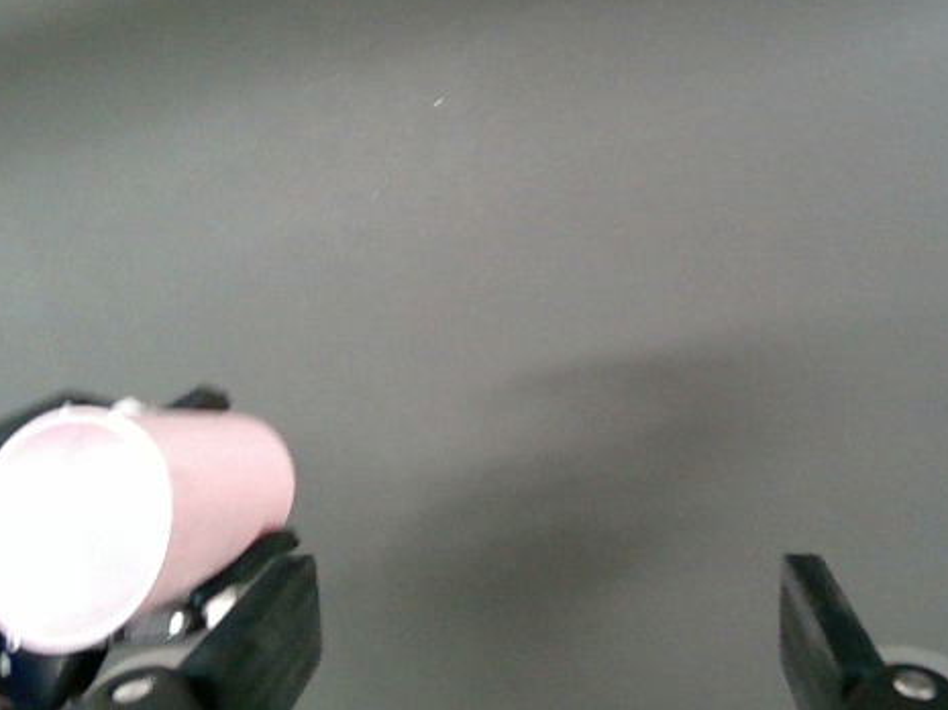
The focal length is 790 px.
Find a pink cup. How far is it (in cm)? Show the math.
Location: (58, 525)
Edge pixels: (65, 406), (175, 599)
Apparent size = √((175 − 65)² + (599 − 406)²) = 222 px
Physical size ≈ 7.6 cm
Depth = focal length × physical size ÷ apparent size = 790 × 7.6 ÷ 222 = 27.0 cm
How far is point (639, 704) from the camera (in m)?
0.621
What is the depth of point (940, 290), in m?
0.539
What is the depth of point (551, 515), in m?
0.611
